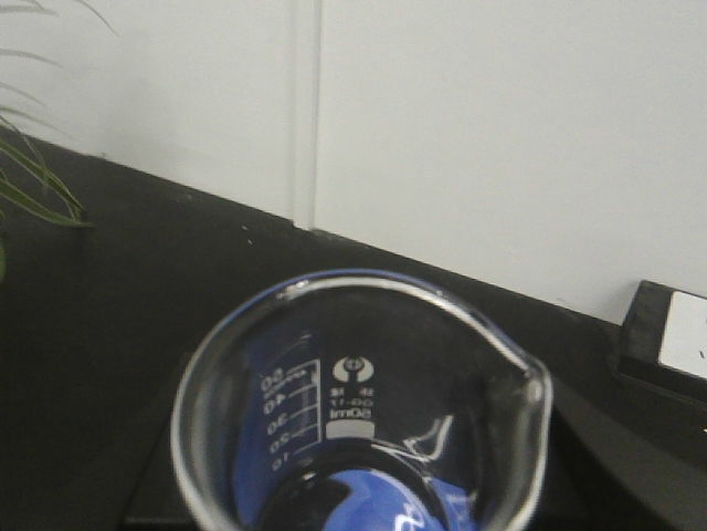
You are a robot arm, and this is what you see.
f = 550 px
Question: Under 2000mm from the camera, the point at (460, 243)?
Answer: yep

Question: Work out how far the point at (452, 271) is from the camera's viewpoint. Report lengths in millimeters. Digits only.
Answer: 718

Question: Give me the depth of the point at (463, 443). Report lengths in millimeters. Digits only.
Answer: 107

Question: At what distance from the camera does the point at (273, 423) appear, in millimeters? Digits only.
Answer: 109

